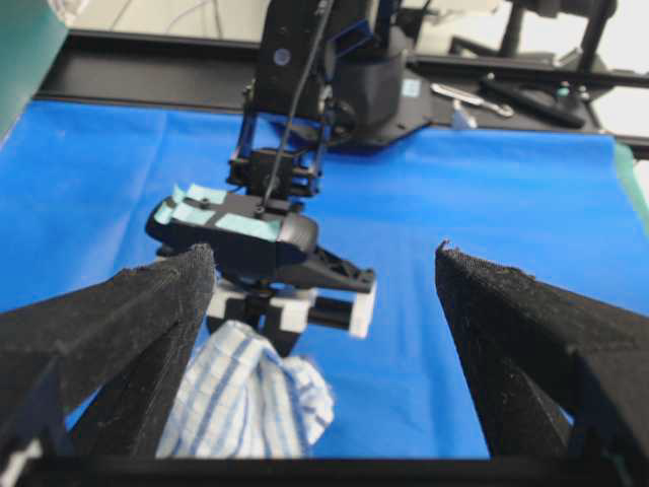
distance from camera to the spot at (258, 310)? About 383mm
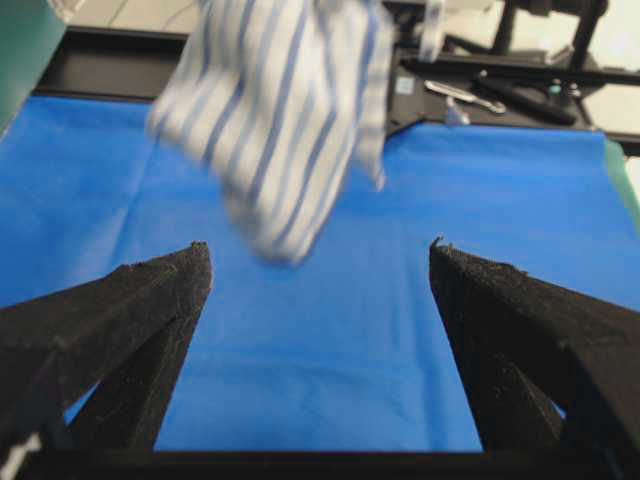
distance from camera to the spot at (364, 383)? About 482mm
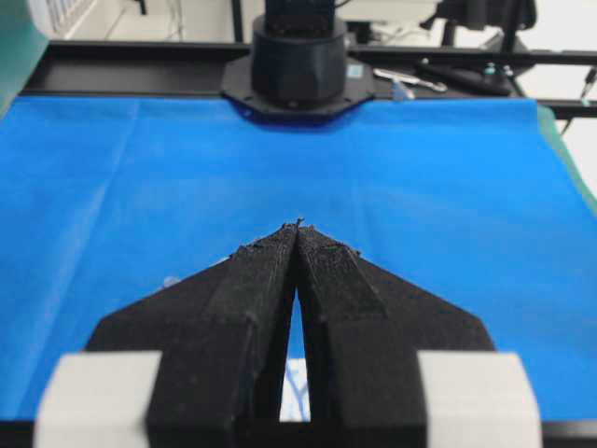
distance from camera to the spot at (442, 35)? About 2255mm
